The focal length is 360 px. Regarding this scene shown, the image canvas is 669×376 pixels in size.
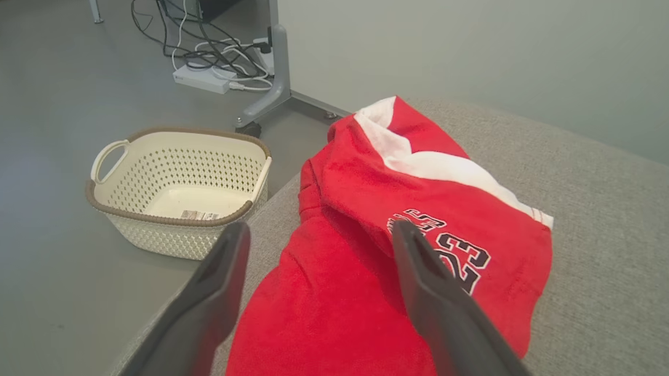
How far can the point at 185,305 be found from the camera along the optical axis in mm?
73

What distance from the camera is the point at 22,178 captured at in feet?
2.606

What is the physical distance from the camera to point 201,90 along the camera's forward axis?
108.5 centimetres

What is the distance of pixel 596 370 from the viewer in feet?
0.625

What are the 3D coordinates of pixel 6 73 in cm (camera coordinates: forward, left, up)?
(112.2, 107.1, 37.8)

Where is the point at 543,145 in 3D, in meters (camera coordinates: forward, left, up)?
(0.354, -0.207, 0.042)

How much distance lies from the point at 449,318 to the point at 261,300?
0.164m

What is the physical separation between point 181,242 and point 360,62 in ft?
1.722

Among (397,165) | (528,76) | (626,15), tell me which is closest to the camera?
(397,165)

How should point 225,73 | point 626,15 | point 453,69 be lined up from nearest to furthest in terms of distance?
point 626,15 → point 453,69 → point 225,73

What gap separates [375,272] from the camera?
21.1cm

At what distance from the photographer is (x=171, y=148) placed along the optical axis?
744 mm

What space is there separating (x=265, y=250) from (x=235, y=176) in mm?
508

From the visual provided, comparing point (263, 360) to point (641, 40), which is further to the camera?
point (641, 40)

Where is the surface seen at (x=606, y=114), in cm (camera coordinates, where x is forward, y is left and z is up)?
(58.3, -44.6, 12.0)

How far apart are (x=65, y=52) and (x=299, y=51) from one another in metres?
0.940

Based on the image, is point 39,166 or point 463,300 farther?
point 39,166

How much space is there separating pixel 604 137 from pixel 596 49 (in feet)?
0.497

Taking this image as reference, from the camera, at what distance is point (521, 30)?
23.16 inches

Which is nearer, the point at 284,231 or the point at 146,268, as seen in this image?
the point at 284,231

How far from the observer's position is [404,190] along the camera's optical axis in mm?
248

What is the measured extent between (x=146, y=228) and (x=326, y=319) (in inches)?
18.53

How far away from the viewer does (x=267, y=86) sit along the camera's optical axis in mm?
1104
